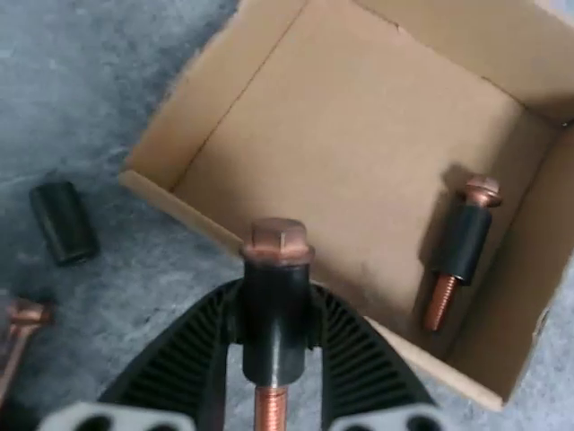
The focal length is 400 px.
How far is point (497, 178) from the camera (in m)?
0.221
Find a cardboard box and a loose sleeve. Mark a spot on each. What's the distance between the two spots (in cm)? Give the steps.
Cardboard box: at (341, 153), depth ≈ 21.5 cm
Loose sleeve: at (63, 223), depth ≈ 18.0 cm
Offset in the image plane ≈ 13.2 cm
Depth offset = 21.5 - 18.0 = 3.5 cm
Straight-line distance = sqrt(offset in the image plane^2 + depth offset^2) = sqrt(13.2^2 + 3.5^2) = 13.7 cm
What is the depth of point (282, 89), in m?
0.221
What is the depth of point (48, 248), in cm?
18.0
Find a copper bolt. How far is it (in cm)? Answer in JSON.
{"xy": [18, 332], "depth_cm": 17.1}
